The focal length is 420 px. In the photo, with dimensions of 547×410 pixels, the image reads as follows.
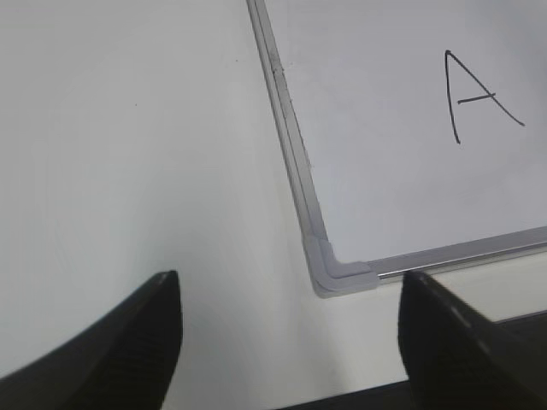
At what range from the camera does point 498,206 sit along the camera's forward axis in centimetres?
35.5

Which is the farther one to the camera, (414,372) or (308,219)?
(308,219)

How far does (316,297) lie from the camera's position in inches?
13.07

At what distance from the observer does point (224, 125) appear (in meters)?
0.42

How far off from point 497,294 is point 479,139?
0.14 meters

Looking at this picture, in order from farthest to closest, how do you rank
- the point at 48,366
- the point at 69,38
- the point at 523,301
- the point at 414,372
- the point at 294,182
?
1. the point at 69,38
2. the point at 294,182
3. the point at 523,301
4. the point at 414,372
5. the point at 48,366

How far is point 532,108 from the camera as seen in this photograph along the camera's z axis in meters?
0.40

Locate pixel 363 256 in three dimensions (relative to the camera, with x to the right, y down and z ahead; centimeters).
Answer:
(7.4, 5.4, 34.4)

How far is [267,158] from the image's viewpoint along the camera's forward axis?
399 millimetres

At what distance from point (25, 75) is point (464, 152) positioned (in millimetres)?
474

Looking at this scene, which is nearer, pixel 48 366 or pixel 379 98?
pixel 48 366

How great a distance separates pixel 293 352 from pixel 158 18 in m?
0.41

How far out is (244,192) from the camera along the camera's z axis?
0.38m

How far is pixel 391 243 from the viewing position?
0.35 metres

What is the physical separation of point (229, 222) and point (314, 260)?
0.271 feet

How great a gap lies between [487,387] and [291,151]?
334mm

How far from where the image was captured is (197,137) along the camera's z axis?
418 mm

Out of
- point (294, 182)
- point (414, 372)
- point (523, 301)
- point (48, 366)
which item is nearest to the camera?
point (48, 366)

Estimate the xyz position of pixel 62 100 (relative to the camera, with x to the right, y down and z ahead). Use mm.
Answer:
(-227, -98, 458)

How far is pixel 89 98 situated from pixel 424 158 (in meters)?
0.35

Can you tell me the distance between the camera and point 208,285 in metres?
0.34

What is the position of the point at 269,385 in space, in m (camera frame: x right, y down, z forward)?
(-0.003, 0.140, 0.305)

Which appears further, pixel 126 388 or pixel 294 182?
pixel 294 182
